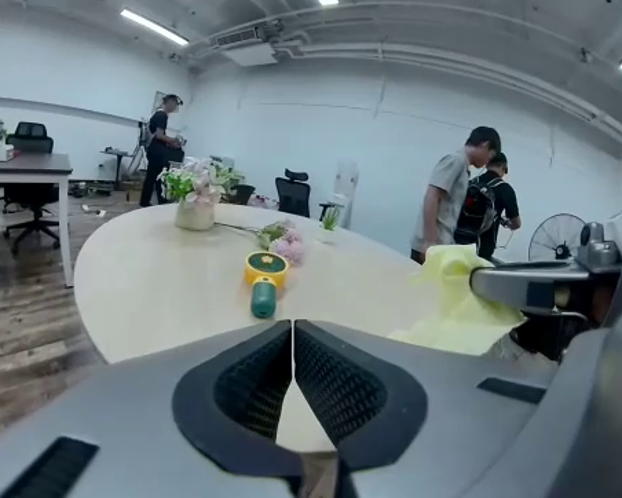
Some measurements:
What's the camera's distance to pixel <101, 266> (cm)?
25.8 centimetres
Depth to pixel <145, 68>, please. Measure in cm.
250.1 centimetres
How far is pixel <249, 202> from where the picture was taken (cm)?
325.1 centimetres
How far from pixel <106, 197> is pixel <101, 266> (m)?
3.977 metres
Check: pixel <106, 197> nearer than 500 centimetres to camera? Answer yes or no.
yes
